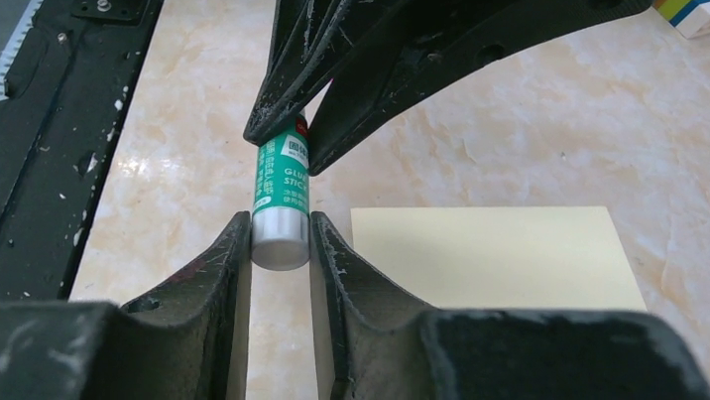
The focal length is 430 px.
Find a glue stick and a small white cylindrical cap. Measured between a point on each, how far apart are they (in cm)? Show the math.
Glue stick: at (281, 194), depth ≈ 14.0 cm
Small white cylindrical cap: at (281, 221), depth ≈ 13.3 cm
Offset in the image plane ≈ 0.8 cm
Depth offset = 14.0 - 13.3 = 0.7 cm
Distance = √(offset in the image plane² + depth offset²) = √(0.8² + 0.7²) = 1.1 cm
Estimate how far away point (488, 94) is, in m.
0.417
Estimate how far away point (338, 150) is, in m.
0.161
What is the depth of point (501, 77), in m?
0.428
